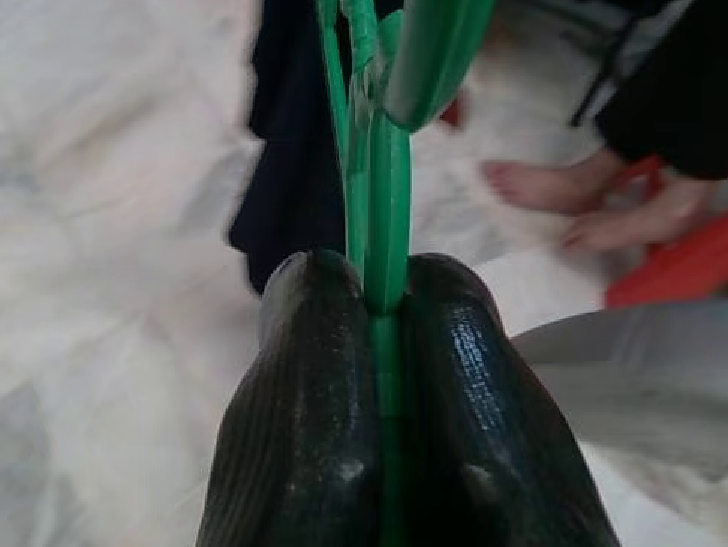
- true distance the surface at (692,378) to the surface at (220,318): 0.652 m.
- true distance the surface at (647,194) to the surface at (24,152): 1.008 m.
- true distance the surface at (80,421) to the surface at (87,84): 0.544 m.
